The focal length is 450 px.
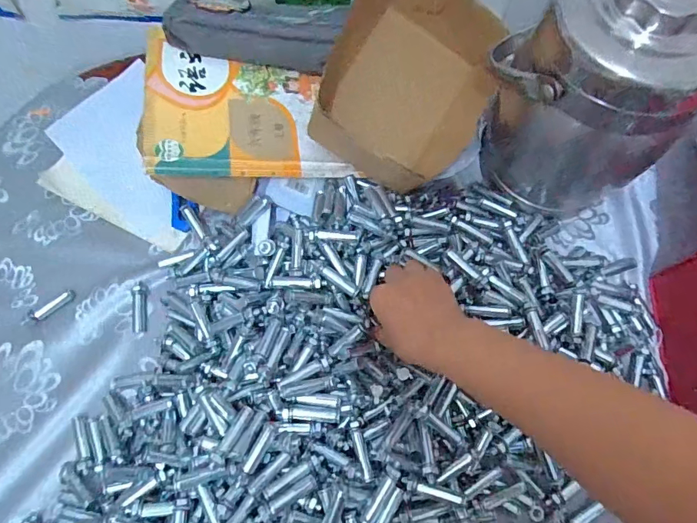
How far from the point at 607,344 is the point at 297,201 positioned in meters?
0.353

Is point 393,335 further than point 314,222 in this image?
No

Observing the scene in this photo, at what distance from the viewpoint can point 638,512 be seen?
236 mm

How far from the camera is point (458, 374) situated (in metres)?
0.323

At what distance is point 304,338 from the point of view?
1.415 ft

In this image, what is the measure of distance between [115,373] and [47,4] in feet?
1.464

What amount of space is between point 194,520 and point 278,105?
408mm

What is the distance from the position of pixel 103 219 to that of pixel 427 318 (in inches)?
15.40

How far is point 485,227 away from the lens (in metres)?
0.488

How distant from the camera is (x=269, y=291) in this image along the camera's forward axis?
44.8cm

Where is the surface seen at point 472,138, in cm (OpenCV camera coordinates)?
(13.4, -13.2, 48.9)

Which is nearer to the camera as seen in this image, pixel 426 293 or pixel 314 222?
pixel 426 293

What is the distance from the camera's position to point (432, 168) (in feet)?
1.613

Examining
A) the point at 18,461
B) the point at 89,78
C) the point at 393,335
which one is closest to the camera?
the point at 393,335

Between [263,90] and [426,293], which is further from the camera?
[263,90]

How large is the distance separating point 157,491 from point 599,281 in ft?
1.529

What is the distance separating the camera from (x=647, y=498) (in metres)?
0.233

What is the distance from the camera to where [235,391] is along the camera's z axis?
40.7 cm

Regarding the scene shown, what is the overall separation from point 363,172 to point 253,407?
261mm

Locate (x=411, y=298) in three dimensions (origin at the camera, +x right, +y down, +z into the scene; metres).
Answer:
(0.052, 0.031, 0.376)

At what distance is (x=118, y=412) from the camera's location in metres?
0.436

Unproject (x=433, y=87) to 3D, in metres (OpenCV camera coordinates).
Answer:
(0.091, -0.185, 0.480)

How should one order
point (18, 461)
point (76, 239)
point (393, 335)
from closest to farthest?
point (393, 335)
point (18, 461)
point (76, 239)
